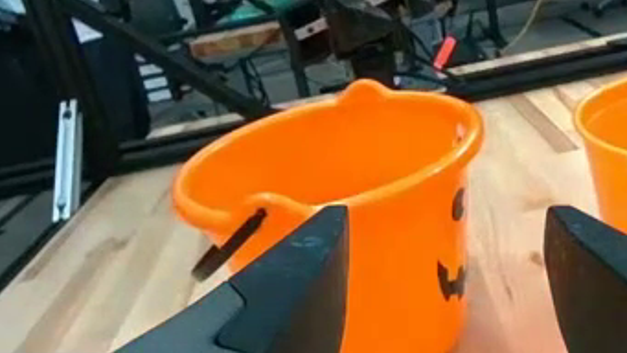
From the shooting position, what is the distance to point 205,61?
1901mm

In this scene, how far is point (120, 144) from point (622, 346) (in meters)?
0.836

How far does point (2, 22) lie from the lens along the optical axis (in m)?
0.881

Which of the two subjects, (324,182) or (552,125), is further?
(552,125)

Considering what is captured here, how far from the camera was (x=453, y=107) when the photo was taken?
337 millimetres

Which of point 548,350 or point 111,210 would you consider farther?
point 111,210

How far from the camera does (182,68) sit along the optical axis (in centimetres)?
75.4

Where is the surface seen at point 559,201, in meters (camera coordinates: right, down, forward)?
(0.199, 0.021, 0.461)

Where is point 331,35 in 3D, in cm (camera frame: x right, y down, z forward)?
(1.9, -13.3, 56.4)

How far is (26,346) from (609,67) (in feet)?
2.287

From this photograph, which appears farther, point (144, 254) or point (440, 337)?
point (144, 254)

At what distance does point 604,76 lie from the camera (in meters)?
0.720

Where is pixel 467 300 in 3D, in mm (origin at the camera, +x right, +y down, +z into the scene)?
(100, 80, 382)

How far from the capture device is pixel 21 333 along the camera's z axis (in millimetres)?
498

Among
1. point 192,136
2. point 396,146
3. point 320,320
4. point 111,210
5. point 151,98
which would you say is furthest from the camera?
point 151,98

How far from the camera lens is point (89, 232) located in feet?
2.145

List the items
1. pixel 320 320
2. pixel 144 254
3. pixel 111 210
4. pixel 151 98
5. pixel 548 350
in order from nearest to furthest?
pixel 320 320 → pixel 548 350 → pixel 144 254 → pixel 111 210 → pixel 151 98

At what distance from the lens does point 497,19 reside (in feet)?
15.483

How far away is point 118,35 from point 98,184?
18.9cm

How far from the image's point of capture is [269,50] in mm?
1852

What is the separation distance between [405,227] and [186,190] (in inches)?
4.47

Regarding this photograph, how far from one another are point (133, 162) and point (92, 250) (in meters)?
0.221

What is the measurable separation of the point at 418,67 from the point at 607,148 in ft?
1.715
